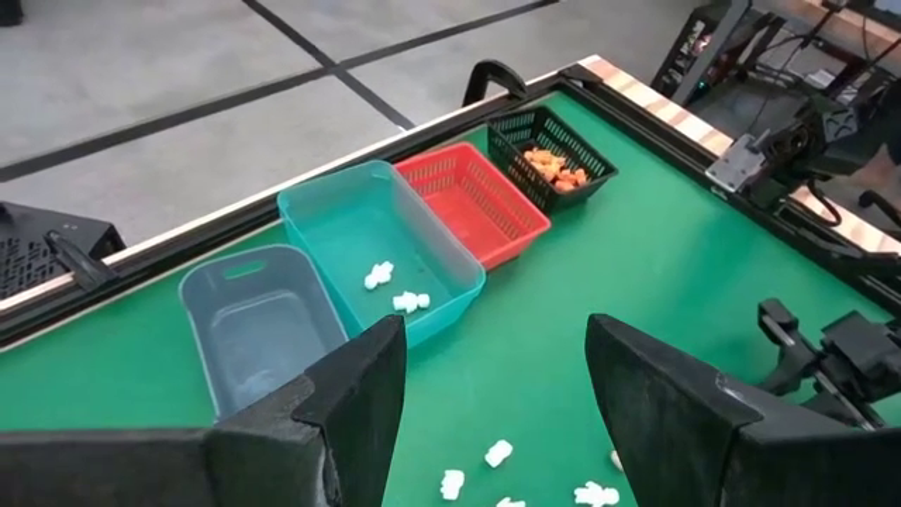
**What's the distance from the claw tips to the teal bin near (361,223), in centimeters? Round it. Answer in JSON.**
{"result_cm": 42}

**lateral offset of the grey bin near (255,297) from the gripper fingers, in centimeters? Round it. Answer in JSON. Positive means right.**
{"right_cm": -20}

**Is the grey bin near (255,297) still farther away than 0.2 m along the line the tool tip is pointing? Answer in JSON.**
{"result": true}

